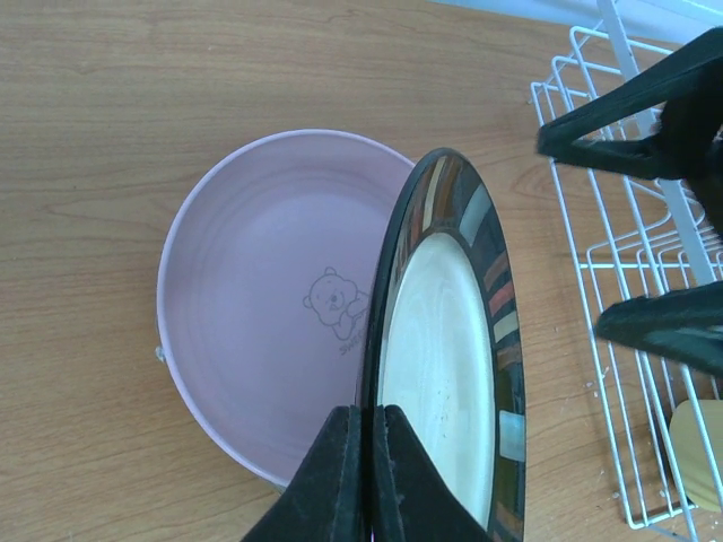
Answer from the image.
### Looking at this photo, what's the depth of the point at (x=700, y=344)? [millimeters]
144

### Looking at this photo, what's the depth of the point at (x=620, y=191)? [millimeters]
433

### Looking at this photo, what's the depth of the point at (x=192, y=303)? [millimeters]
213

### Looking at this photo, what's the depth of the point at (x=686, y=359)? [millimeters]
145

### Looking at this photo, what's the depth of the point at (x=491, y=103)? [millimeters]
401

### Looking at this photo, what's the depth of the point at (x=118, y=420)? [millimeters]
222

### is the camera less than 100mm away from the point at (x=150, y=506)
Return a boolean.
False

